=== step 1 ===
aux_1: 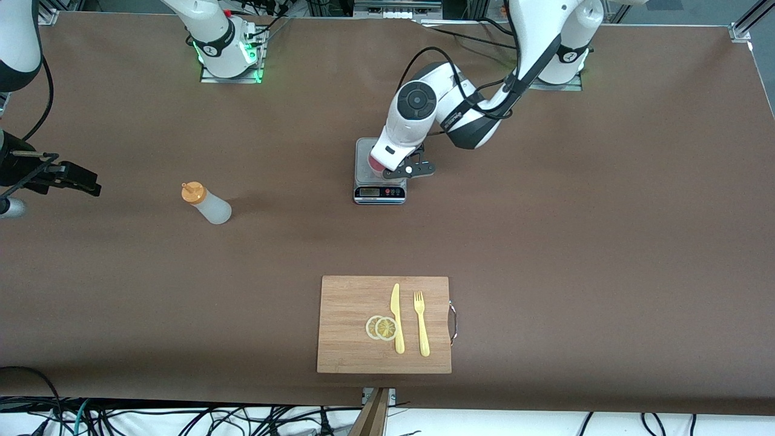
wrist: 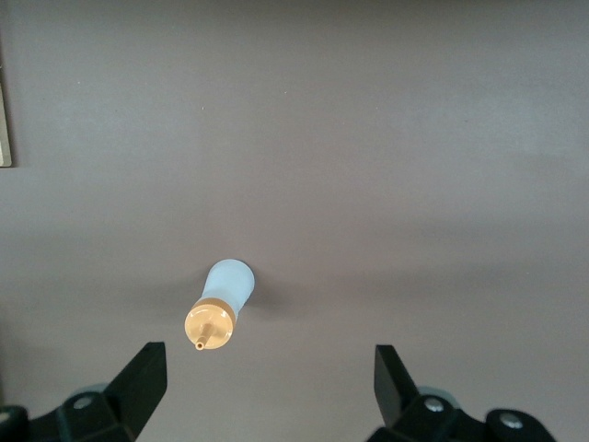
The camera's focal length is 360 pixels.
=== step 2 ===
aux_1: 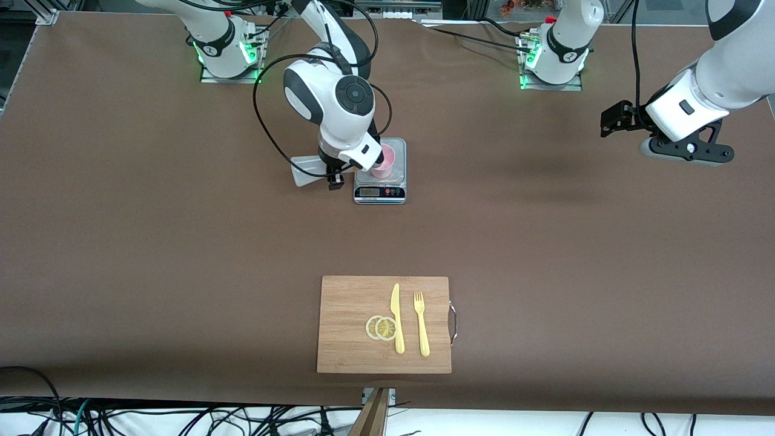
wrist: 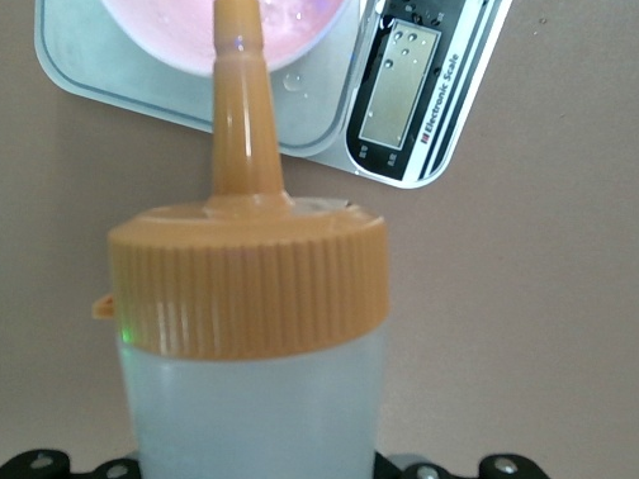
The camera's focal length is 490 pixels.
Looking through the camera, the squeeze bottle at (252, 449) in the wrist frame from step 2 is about 7.6 cm away.
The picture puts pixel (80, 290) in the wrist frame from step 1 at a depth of 54.0 cm.
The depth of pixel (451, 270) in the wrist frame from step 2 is 27.7 cm.
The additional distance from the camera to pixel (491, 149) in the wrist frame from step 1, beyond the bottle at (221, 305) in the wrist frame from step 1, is 12.0 cm.
